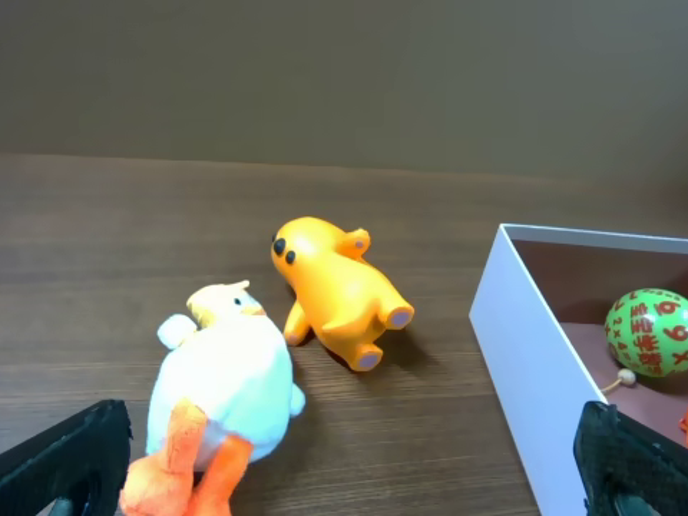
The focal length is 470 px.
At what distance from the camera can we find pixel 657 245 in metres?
0.349

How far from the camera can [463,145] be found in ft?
2.072

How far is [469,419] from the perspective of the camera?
0.305 m

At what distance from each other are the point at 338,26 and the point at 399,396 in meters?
0.416

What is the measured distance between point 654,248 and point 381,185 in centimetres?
31.9

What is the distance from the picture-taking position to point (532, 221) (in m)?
0.553

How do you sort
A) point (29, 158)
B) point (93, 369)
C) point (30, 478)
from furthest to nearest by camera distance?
point (29, 158) > point (93, 369) > point (30, 478)

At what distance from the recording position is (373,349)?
0.317 m

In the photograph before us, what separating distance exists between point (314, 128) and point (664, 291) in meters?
0.419

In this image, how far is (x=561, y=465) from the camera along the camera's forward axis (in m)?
0.233

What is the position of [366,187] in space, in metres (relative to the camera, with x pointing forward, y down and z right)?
(0.582, -0.089, 0.028)

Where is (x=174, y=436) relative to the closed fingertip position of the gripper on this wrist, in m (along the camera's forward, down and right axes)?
(0.115, 0.046, -0.078)

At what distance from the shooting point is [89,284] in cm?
37.9

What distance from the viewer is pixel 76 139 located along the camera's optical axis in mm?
559

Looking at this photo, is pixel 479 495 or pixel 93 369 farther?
pixel 93 369

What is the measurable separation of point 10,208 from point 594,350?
54.8 cm

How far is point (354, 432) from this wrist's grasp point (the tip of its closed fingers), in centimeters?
20.7

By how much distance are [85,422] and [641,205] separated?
0.721 meters

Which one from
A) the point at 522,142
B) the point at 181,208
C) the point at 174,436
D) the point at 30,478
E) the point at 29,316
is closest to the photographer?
the point at 30,478

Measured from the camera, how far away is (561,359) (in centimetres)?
24.0

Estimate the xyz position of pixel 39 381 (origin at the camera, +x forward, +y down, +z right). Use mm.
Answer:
(296, 78, -193)

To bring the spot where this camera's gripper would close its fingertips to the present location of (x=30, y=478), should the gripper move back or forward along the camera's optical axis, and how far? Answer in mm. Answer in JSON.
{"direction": "back", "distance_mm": 27}

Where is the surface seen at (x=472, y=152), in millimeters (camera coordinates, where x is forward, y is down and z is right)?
(639, -146, 178)

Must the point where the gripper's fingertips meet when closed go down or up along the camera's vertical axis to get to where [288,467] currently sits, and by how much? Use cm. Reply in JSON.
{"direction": "down", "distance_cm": 8.6}

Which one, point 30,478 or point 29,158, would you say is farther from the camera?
point 29,158

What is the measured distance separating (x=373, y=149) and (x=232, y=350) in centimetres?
43.5

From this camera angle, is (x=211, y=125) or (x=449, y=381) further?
(x=211, y=125)
